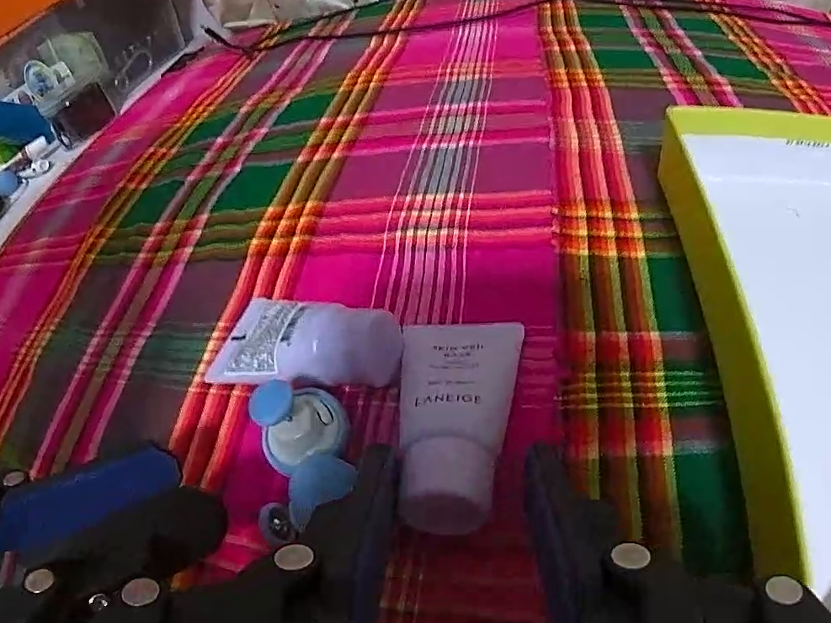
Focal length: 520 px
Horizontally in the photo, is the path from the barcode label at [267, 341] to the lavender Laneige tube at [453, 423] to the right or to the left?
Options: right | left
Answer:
right
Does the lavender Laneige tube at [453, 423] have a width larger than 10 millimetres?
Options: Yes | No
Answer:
Yes
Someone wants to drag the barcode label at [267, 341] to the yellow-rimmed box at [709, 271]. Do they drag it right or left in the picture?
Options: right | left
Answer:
right
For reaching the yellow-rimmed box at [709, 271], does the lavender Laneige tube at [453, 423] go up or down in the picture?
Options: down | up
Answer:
up
